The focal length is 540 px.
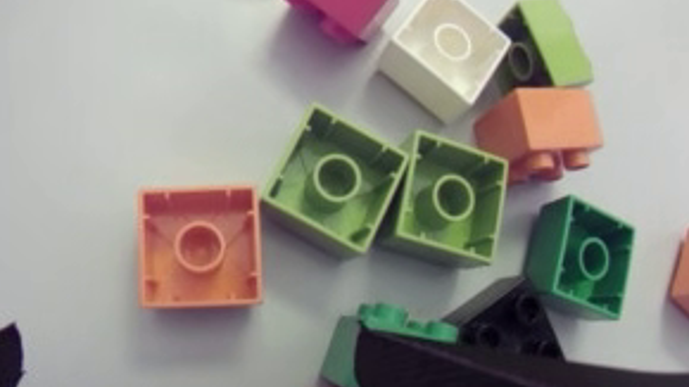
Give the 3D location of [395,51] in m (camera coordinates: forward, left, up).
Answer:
(0.163, -0.017, 0.043)

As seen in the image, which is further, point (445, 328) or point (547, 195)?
point (547, 195)

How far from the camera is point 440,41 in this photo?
0.541 ft

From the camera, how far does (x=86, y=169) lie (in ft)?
0.499

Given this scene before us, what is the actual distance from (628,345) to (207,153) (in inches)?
6.76

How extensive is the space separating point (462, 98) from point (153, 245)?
0.328ft

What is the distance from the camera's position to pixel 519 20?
0.556 ft

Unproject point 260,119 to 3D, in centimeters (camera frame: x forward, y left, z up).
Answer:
(16.8, 2.6, 2.3)

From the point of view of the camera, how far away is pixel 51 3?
16.1cm

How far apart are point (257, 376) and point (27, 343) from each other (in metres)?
0.071

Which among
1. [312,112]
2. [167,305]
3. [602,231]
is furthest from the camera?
[602,231]

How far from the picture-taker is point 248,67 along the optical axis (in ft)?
0.562

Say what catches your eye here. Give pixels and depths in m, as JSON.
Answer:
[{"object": "orange brick", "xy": [200, 245], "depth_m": 0.140}]

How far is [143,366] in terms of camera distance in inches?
5.67

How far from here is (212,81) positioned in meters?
0.167

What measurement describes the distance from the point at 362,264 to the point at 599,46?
14.3 cm

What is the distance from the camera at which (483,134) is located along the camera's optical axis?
178 millimetres

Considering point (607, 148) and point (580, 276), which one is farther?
point (607, 148)
